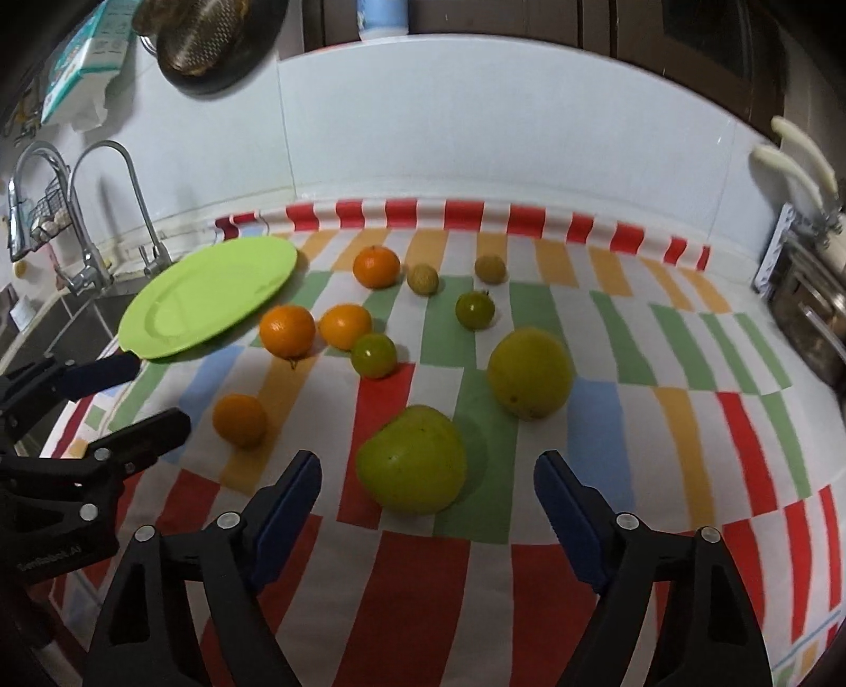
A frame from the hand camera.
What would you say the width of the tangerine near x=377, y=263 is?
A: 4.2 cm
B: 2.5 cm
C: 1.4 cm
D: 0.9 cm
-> A
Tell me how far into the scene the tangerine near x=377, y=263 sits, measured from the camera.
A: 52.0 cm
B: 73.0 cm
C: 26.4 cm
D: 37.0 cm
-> C
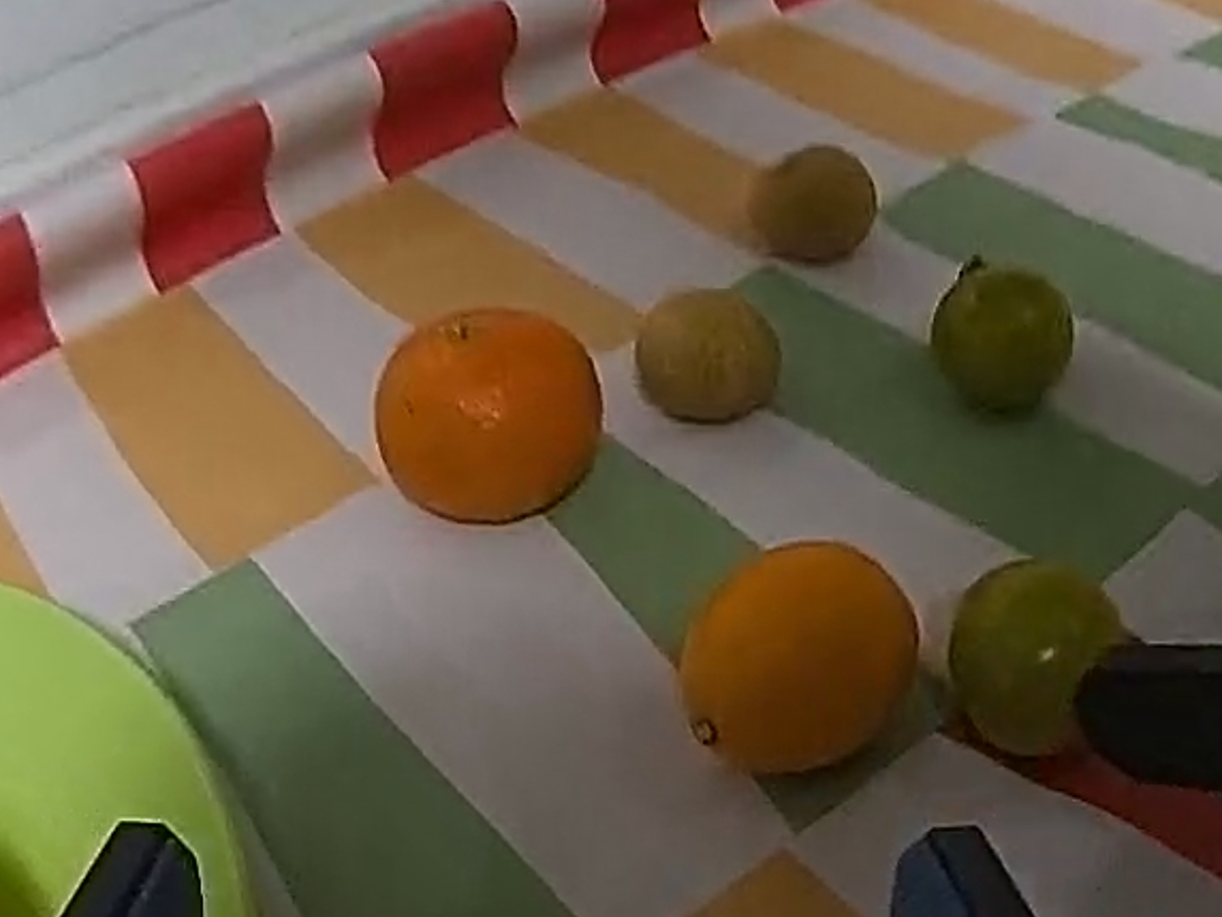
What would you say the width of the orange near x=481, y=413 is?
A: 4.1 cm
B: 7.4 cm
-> A
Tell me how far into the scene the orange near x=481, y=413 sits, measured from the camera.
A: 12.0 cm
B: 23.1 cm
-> B
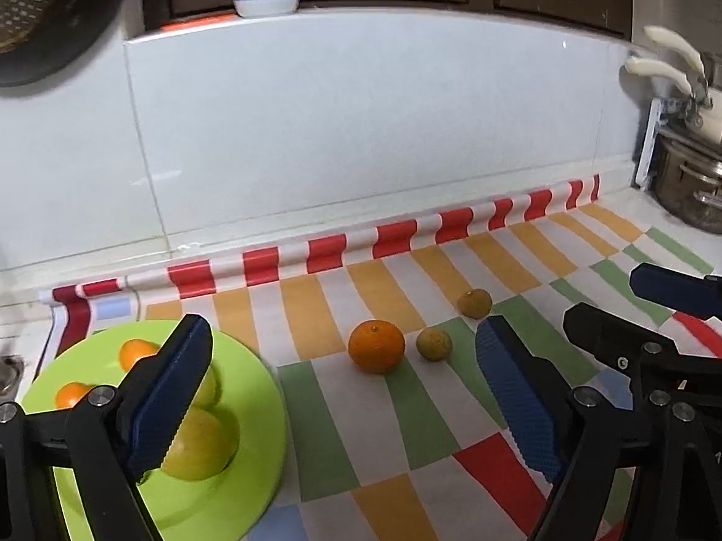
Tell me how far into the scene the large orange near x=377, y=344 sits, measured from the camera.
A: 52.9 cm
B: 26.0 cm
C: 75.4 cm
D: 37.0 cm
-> B
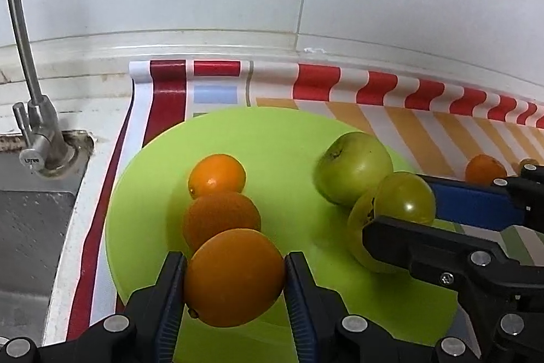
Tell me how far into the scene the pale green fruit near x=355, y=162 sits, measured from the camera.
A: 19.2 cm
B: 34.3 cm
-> A
